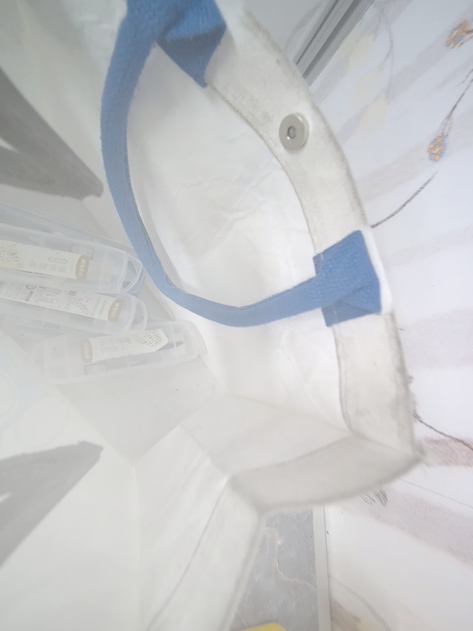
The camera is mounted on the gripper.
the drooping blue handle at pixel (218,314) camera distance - 20.6 cm
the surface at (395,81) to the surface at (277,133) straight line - 29.8 cm
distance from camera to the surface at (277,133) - 12.8 cm
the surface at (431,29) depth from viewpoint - 27.5 cm
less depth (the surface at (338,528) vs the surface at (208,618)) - The surface at (208,618)
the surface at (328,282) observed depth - 12.3 cm
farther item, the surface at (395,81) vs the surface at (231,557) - The surface at (395,81)
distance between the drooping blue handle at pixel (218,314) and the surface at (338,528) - 34.9 cm
